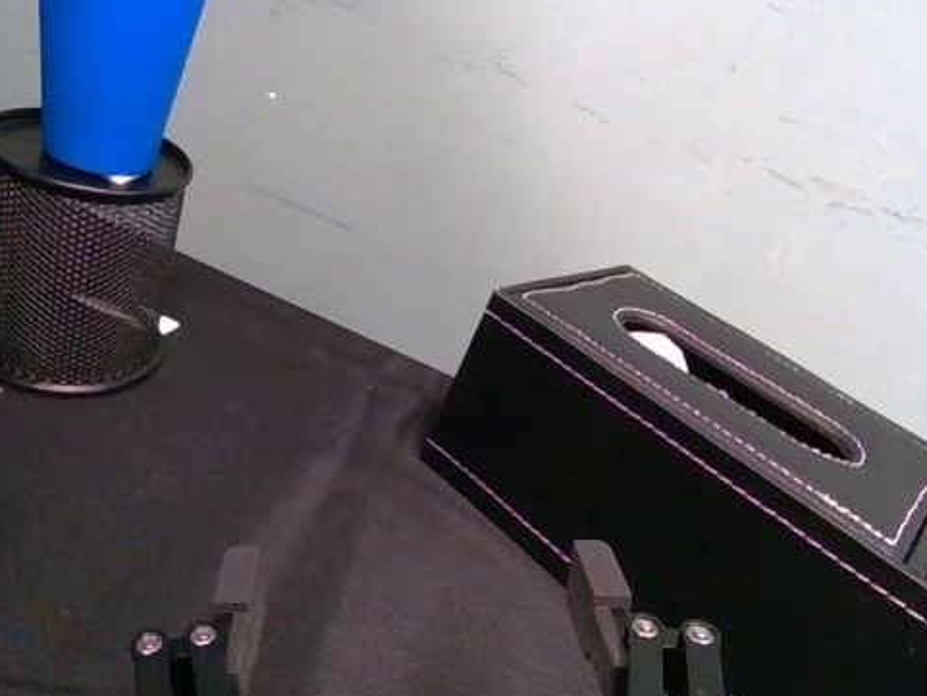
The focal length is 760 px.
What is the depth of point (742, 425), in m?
0.288
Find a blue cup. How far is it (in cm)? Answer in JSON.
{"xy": [116, 47], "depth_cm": 26.6}
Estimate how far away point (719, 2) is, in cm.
54.7
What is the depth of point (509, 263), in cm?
67.7
